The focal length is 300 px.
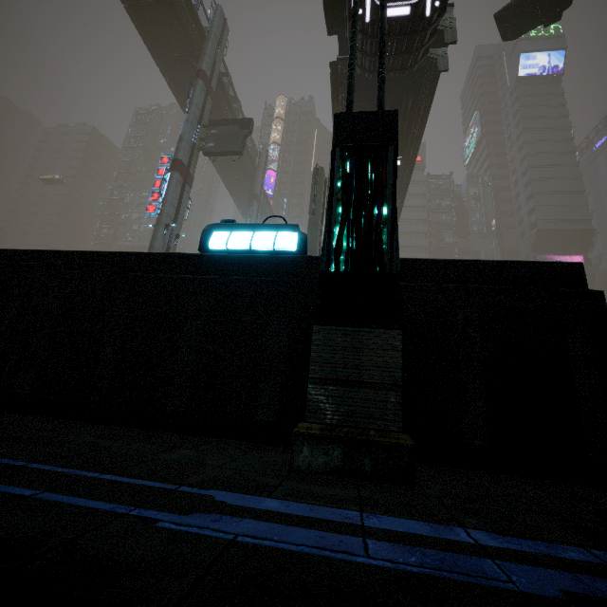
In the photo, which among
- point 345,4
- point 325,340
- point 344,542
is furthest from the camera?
point 345,4

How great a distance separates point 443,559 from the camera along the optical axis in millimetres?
971

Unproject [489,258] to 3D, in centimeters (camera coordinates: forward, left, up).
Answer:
(5831, -3581, 866)

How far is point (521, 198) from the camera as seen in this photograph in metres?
60.1

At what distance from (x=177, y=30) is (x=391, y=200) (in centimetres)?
3403

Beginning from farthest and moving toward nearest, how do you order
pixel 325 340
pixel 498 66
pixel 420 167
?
pixel 498 66
pixel 420 167
pixel 325 340

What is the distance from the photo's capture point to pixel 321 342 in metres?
2.22

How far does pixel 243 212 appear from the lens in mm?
50938

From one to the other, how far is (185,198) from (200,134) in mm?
6174

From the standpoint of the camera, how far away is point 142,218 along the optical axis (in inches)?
2800

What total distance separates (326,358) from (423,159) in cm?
7309

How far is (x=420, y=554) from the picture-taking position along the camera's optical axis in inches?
38.9

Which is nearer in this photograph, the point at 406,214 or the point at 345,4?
the point at 345,4

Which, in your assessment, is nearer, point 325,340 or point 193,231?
point 325,340

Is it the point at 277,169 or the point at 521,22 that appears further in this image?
the point at 277,169

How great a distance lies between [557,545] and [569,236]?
71.2 meters

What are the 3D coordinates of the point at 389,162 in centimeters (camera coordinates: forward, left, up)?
(299, -85, 139)

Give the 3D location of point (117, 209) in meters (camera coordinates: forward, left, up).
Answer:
(73.75, 45.29, 22.93)

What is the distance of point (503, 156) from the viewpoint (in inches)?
2640

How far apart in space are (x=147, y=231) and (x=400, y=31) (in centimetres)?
7077

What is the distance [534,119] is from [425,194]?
26791 millimetres

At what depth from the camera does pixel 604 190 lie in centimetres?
7494

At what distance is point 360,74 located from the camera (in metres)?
16.1
